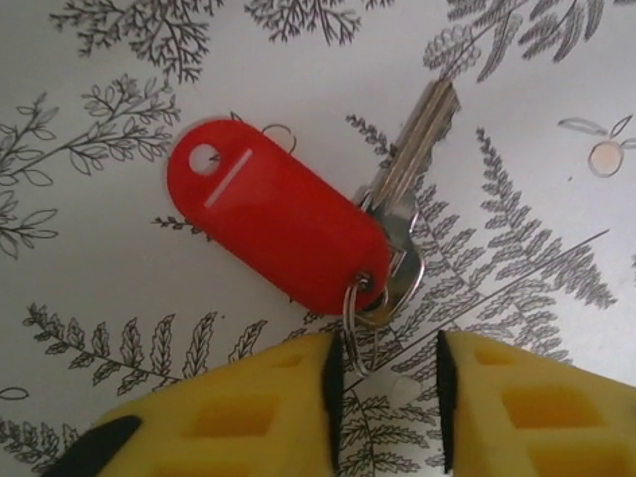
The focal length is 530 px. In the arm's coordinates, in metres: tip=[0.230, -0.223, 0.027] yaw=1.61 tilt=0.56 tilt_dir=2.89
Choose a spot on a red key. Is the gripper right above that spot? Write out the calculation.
Red key: pixel (260, 204)
Spot straight below the gripper: (377, 336)
Error right in the image ~ -0.023 m
Error up in the image ~ 0.027 m
Image right, in the arm's axes = (cos(yaw), sin(yaw)) = (cos(1.61), sin(1.61)) = (-0.039, 0.999)
Image up, in the arm's axes = (-sin(yaw), cos(yaw)) = (-0.999, -0.039)
Move = error right * image right + error up * image up = -0.023 * (-0.039, 0.999) + 0.027 * (-0.999, -0.039) = (-0.026, -0.024) m
Target = tip + move = (0.230, -0.223) + (-0.026, -0.024) = (0.204, -0.247) m
Distance to move = sqrt((-0.026)**2 + (-0.024)**2) = 0.035 m
Lined up (within 0.02 m)? 0.035 >= 0.02, so no
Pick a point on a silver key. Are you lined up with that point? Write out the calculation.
Silver key: pixel (390, 200)
Spot straight below the gripper: (377, 336)
Error right in the image ~ 0.003 m
Error up in the image ~ 0.028 m
Image right, in the arm's axes = (cos(yaw), sin(yaw)) = (cos(1.61), sin(1.61)) = (-0.039, 0.999)
Image up, in the arm's axes = (-sin(yaw), cos(yaw)) = (-0.999, -0.039)
Move = error right * image right + error up * image up = 0.003 * (-0.039, 0.999) + 0.028 * (-0.999, -0.039) = (-0.028, 0.002) m
Target = tip + move = (0.230, -0.223) + (-0.028, 0.002) = (0.202, -0.221) m
Distance to move = sqrt((-0.028)**2 + 0.002**2) = 0.028 m
Lined up (within 0.02 m)? 0.028 >= 0.02, so no
